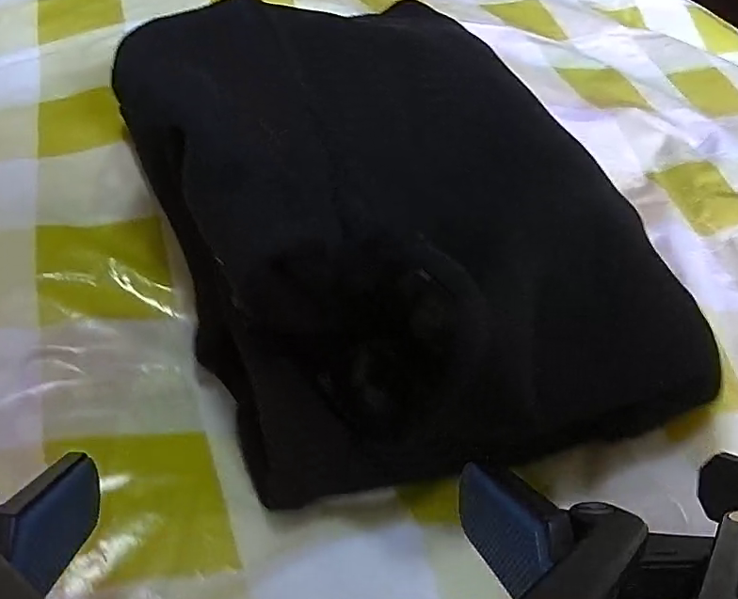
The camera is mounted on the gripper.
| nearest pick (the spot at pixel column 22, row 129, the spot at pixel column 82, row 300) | the spot at pixel column 82, row 300 |
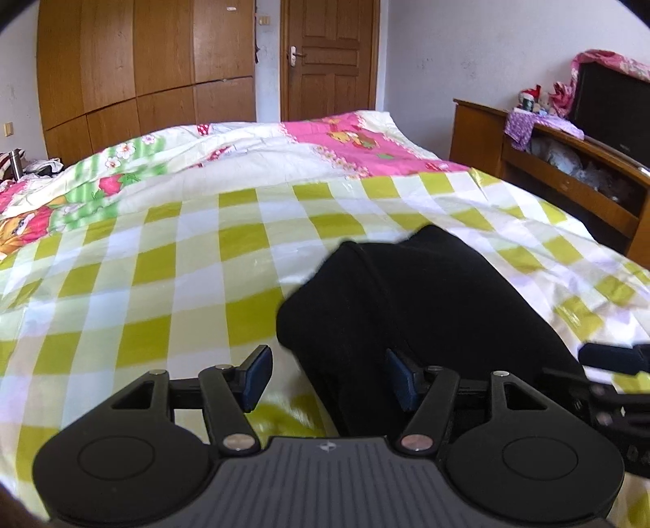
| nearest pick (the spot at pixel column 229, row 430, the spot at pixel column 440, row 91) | the spot at pixel column 229, row 430 |
